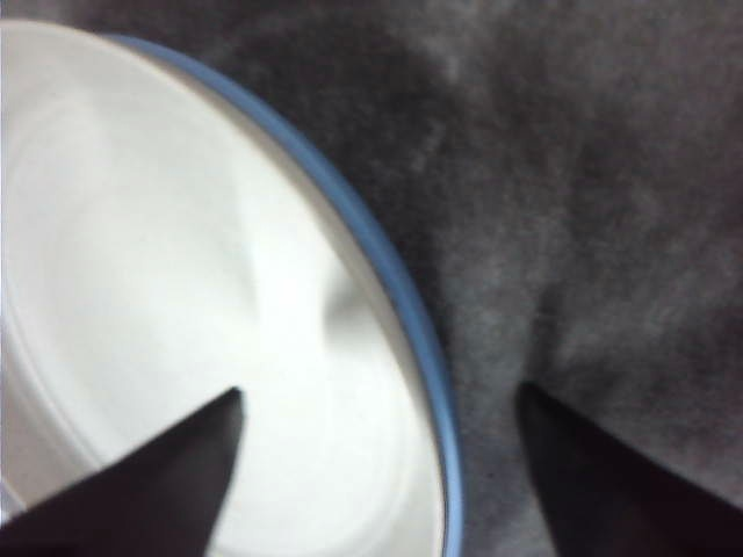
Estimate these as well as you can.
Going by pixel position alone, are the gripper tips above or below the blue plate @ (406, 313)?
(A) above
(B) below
B
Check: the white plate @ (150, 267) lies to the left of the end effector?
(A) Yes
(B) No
A
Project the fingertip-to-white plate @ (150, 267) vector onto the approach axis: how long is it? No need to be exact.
2 in.
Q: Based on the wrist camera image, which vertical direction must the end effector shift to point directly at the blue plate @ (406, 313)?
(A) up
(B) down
A
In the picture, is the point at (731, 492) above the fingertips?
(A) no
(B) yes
A
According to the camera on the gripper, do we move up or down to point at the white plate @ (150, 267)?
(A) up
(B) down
A
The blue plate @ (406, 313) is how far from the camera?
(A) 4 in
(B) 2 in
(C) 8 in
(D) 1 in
A
